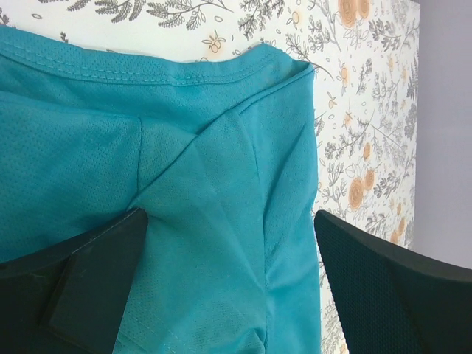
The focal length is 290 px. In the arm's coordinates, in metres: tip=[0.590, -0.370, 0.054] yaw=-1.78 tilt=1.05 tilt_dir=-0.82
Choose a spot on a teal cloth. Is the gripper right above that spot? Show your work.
Teal cloth: at (207, 184)
Going straight down, the gripper lands at: (199, 208)
Gap right in the picture ~ 0.007 m
Gap up in the picture ~ 0.013 m
Picture right, in the arm's axes = (cos(yaw), sin(yaw)) = (cos(-1.78), sin(-1.78)) = (-0.208, -0.978)
Picture up, in the arm's axes = (-sin(yaw), cos(yaw)) = (0.978, -0.208)
Move = gap right * picture right + gap up * picture up = 0.007 * (-0.208, -0.978) + 0.013 * (0.978, -0.208) = (0.011, -0.010) m
Goal = tip + move = (0.590, -0.370) + (0.011, -0.010) = (0.601, -0.380) m
Length of the move = sqrt(0.011**2 + (-0.010)**2) = 0.015 m
Lined up (within 0.02 m)? 0.015 < 0.02, so yes
